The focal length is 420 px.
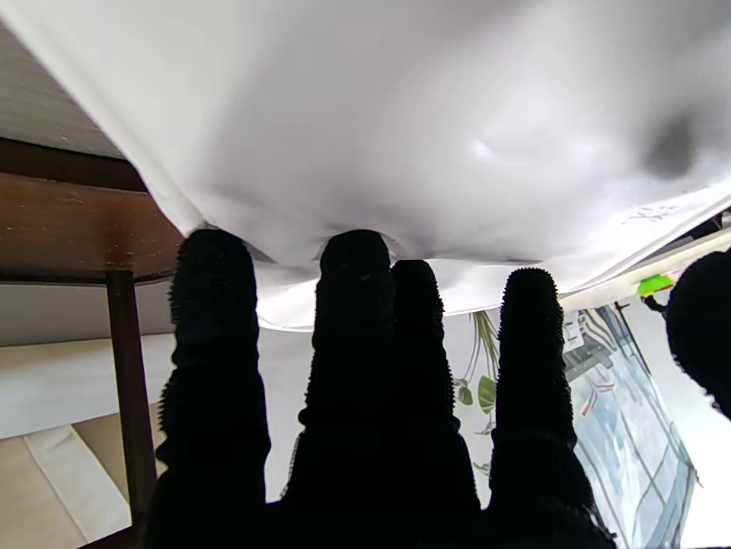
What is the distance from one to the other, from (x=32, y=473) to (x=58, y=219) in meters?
0.283

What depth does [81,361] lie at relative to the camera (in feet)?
1.339

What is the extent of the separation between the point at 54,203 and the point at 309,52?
16.8 cm

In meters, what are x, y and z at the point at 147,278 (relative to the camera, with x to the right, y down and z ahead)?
(-0.146, 0.003, 0.289)

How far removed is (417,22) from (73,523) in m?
0.462

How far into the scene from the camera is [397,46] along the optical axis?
75 mm

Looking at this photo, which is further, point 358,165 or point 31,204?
point 31,204

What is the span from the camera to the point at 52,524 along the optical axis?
356 millimetres

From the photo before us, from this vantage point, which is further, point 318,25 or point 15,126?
point 15,126

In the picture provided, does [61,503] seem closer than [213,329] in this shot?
No

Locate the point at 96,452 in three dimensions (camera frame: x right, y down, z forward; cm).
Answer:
(-24.4, 16.1, 39.3)

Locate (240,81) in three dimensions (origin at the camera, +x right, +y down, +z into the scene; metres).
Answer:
(-0.023, -0.036, 0.079)

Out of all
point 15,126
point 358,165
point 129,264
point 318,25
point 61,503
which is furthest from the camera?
point 61,503

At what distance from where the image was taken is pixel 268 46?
7.4cm

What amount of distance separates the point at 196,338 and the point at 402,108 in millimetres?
67

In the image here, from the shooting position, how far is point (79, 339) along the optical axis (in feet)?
1.307

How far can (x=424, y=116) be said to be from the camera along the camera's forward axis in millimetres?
89

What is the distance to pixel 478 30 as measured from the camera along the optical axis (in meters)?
0.074

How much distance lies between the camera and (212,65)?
0.077 metres

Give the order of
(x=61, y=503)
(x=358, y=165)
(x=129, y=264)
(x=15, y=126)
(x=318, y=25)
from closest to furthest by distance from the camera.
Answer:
(x=318, y=25), (x=358, y=165), (x=15, y=126), (x=129, y=264), (x=61, y=503)

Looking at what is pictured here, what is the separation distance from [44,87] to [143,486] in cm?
20.8

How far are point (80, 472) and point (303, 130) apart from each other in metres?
0.427

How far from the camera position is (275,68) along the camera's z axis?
77 mm
